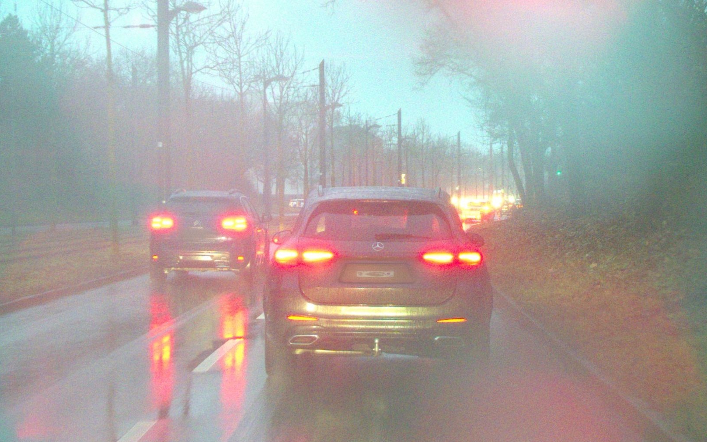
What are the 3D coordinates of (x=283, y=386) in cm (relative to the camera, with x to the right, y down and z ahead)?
(-53, 123, 1120)

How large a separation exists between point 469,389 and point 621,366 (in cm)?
170

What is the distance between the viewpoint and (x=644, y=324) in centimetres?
1475

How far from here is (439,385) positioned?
36.7ft

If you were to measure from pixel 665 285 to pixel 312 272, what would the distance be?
27.3 ft

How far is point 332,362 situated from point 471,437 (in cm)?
118

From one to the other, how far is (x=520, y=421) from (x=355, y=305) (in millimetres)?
1506

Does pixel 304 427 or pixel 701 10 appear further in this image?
pixel 701 10

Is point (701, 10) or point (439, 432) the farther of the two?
point (701, 10)

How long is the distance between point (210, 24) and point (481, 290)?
31474 millimetres

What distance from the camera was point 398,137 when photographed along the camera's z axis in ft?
37.0

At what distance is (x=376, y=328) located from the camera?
36.8ft

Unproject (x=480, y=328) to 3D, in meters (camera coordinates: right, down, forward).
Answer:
(0.96, 0.80, 11.25)

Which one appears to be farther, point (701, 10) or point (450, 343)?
point (701, 10)

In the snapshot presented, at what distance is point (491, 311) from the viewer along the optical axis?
11.2m

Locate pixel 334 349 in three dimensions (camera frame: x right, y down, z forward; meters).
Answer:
(-0.14, 0.96, 11.24)

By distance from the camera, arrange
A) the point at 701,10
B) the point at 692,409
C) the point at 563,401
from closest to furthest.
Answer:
the point at 692,409
the point at 563,401
the point at 701,10

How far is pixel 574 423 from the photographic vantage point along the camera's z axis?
1103 centimetres

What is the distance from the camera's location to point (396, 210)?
11286 mm

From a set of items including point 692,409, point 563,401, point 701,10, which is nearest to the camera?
point 692,409

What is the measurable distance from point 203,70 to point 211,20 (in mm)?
1491

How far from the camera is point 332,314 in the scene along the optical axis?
442 inches

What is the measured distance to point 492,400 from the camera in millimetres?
11151
